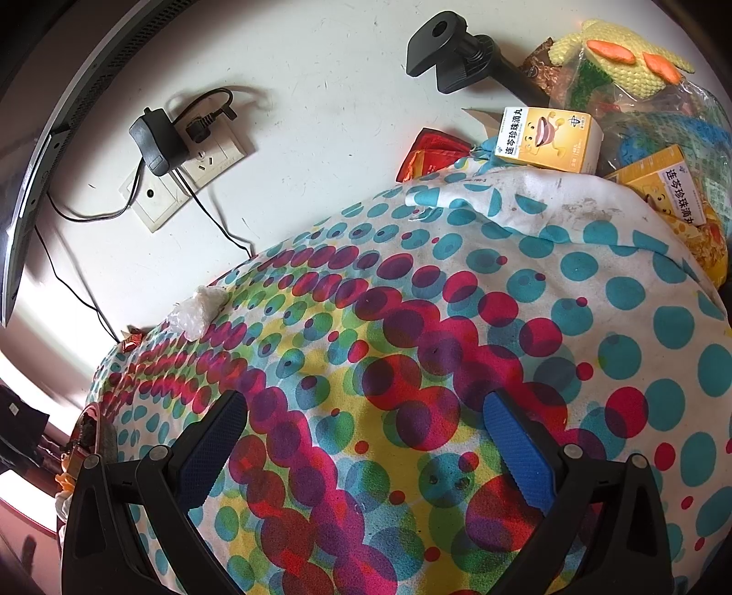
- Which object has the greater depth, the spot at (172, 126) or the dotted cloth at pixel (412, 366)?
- The spot at (172, 126)
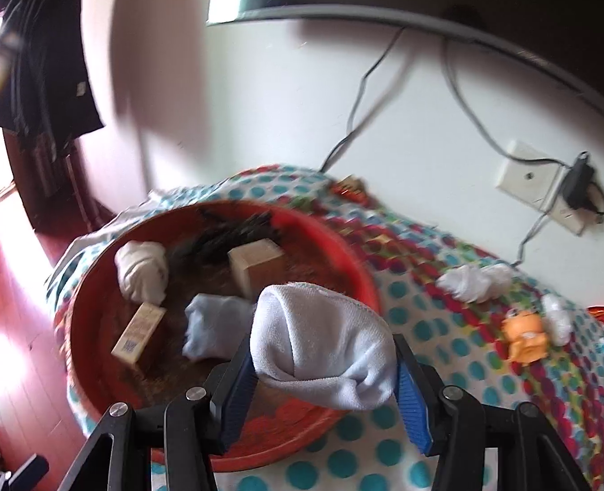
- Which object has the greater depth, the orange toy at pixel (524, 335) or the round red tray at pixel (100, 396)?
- The orange toy
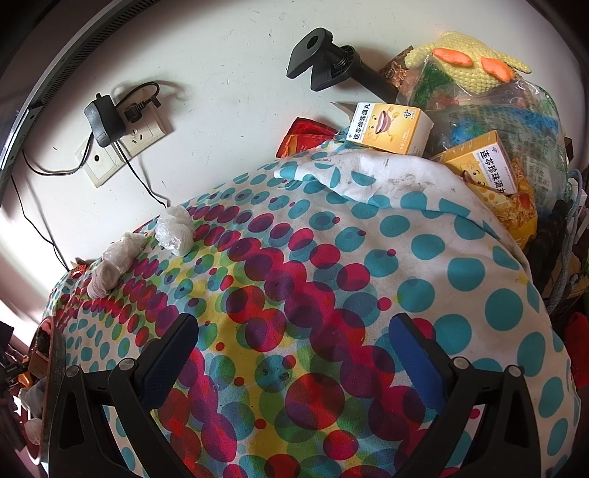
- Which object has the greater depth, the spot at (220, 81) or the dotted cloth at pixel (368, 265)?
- The spot at (220, 81)
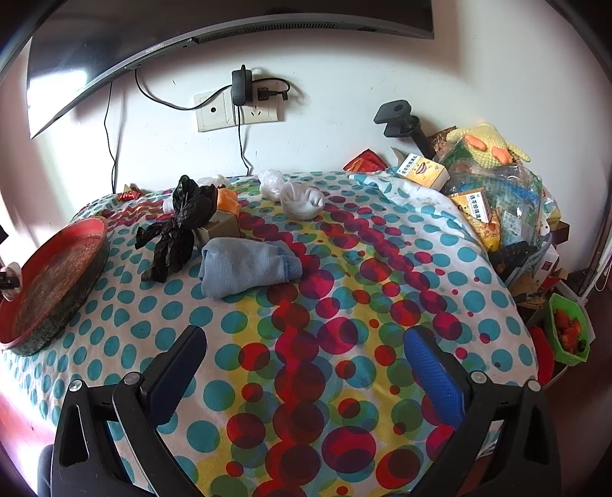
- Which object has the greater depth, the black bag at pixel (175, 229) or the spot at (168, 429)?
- The black bag at pixel (175, 229)
